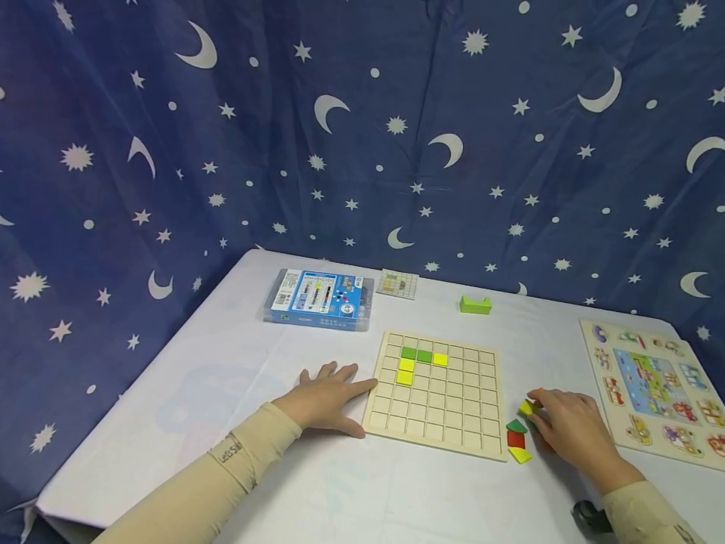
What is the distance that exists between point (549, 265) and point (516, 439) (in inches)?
16.59

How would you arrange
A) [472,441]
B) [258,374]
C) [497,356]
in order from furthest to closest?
[497,356] > [258,374] > [472,441]

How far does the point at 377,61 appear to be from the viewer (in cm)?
54.2

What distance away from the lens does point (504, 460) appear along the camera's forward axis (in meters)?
0.523

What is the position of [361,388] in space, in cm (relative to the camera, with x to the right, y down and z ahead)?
(-0.1, 20.7, 57.7)

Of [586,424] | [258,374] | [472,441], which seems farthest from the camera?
[258,374]

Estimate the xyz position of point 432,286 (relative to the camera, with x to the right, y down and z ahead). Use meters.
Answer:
(0.162, 0.037, 0.829)

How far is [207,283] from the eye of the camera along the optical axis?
30.12 inches

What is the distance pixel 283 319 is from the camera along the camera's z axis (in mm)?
696

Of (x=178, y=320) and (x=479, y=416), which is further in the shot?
(x=178, y=320)

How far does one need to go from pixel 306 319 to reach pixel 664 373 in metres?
0.705

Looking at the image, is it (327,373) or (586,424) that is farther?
(327,373)

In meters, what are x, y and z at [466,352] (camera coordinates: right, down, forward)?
(0.199, 0.171, 0.680)

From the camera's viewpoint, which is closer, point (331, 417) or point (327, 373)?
point (331, 417)

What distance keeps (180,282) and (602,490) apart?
72.2 centimetres

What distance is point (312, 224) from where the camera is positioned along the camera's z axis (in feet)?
2.618

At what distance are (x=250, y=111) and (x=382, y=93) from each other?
0.235 meters

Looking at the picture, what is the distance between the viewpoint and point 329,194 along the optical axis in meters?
0.731

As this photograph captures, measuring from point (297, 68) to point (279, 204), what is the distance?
29.0 centimetres

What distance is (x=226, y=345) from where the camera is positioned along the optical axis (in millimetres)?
648

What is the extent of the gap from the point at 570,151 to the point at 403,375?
517 mm

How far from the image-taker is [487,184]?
2.172ft

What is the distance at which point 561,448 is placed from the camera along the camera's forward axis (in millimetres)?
470
